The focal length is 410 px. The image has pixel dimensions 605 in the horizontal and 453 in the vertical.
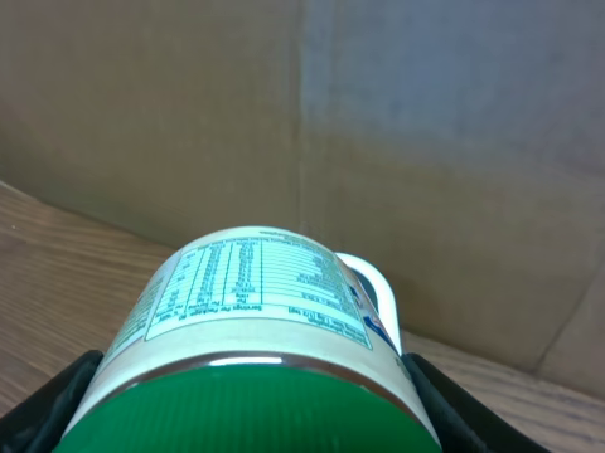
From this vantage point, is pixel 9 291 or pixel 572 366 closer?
pixel 572 366

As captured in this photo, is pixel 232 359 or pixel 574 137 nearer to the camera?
pixel 232 359

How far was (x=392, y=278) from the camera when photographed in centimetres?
24.4

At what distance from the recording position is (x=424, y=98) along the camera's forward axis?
0.580 ft

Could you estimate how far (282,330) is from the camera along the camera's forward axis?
0.234 feet

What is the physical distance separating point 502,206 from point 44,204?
14.67 inches

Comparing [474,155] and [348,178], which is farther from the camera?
[348,178]

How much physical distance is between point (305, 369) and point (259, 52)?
0.174 m

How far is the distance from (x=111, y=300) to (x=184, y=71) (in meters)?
0.160

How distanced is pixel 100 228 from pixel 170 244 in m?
0.064

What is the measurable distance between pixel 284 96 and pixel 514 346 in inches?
7.22

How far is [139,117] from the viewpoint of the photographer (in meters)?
0.269

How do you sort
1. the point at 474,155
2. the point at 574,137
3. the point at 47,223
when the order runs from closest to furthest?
1. the point at 574,137
2. the point at 474,155
3. the point at 47,223

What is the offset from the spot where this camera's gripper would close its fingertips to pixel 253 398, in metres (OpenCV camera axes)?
(0.002, -0.009, -0.035)

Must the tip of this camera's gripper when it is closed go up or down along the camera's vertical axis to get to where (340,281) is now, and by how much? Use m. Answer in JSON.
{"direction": "up", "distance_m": 0.021}

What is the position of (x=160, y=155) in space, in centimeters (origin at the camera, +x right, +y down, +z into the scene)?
(-10.1, -5.1, 28.1)

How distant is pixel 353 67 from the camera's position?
0.599 feet

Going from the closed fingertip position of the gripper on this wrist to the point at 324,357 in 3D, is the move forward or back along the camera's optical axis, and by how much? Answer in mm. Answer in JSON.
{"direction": "back", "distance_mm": 26}

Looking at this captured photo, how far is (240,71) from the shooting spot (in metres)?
0.210

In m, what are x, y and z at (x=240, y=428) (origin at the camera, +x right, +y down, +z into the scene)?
(-0.009, 0.028, 0.056)

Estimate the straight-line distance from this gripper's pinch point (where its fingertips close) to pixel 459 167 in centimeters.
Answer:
13.6

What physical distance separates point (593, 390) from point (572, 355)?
0.089 ft

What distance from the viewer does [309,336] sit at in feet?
0.235

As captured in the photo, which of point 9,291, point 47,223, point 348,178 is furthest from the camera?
point 47,223

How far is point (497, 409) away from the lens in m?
0.215

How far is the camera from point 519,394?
8.71 inches

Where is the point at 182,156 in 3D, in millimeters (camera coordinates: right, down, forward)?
(-82, -48, 271)
